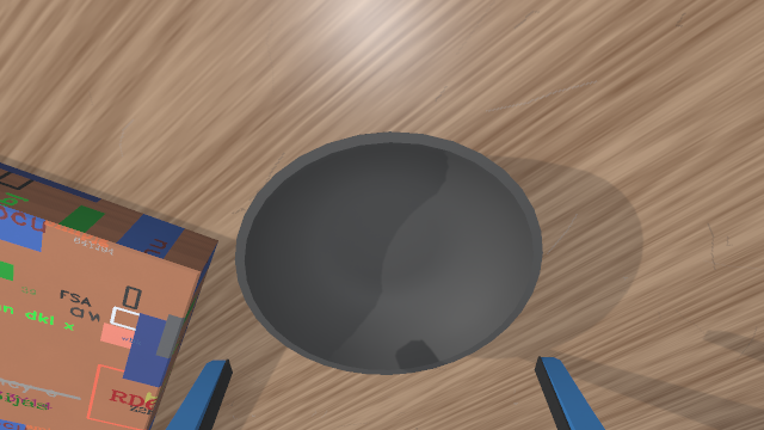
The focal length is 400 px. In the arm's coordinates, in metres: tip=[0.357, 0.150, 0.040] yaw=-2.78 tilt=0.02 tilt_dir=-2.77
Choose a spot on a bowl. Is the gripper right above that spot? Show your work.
Bowl: pixel (388, 253)
Where the gripper would land: (380, 272)
Error right in the image ≈ 0.003 m
Error up in the image ≈ 0.008 m
Image right, in the arm's axes = (cos(yaw), sin(yaw)) = (cos(-2.78), sin(-2.78)) = (-0.935, -0.354)
Image up, in the arm's axes = (-sin(yaw), cos(yaw)) = (0.354, -0.935)
Move = error right × image right + error up × image up = 0.003 × (-0.935, -0.354) + 0.008 × (0.354, -0.935) = (0.000, -0.009) m
New position = tip + move = (0.357, 0.150) + (0.000, -0.009) = (0.357, 0.141) m
Distance to move = √(0.000² + (-0.009)²) = 0.009 m
Lined up (within 0.02 m)? 0.009 < 0.02, so yes
